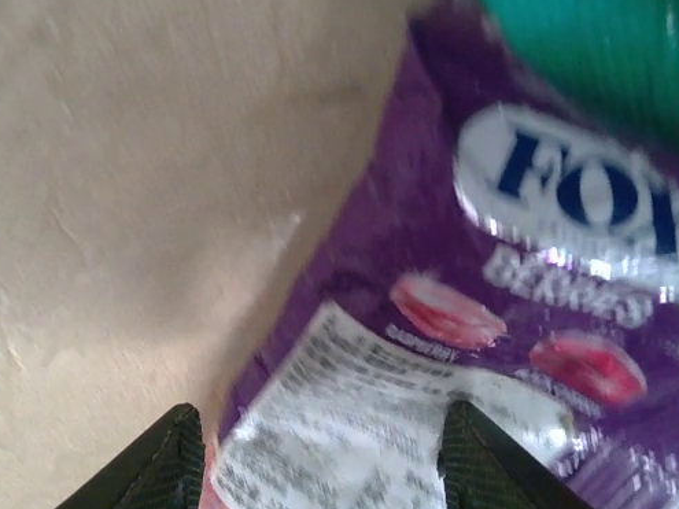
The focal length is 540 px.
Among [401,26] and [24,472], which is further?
[24,472]

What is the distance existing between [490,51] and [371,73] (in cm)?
1.9

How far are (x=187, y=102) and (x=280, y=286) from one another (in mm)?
38

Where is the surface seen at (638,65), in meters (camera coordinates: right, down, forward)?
(0.038, -0.024, 0.069)

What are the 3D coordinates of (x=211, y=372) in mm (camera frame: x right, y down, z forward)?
(-28, 26, 116)

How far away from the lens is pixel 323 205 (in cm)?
9.3

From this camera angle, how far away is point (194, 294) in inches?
4.10

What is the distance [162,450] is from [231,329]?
0.036 metres

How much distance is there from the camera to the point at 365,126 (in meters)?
0.085

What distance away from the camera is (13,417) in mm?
125

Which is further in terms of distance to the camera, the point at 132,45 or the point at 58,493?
the point at 58,493

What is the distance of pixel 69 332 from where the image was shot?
0.110m

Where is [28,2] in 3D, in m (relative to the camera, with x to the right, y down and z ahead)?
(-0.045, -0.037, 0.074)

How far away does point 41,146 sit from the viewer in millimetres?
86

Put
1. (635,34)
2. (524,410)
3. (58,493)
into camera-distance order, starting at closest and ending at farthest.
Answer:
(635,34)
(524,410)
(58,493)

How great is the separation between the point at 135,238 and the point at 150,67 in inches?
1.26

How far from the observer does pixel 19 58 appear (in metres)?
0.078

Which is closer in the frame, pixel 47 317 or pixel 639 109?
pixel 639 109

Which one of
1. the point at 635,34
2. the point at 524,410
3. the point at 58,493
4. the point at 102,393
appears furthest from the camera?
the point at 58,493

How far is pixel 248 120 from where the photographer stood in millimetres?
84

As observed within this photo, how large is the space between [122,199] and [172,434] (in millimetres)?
41

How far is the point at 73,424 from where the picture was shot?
0.127 metres
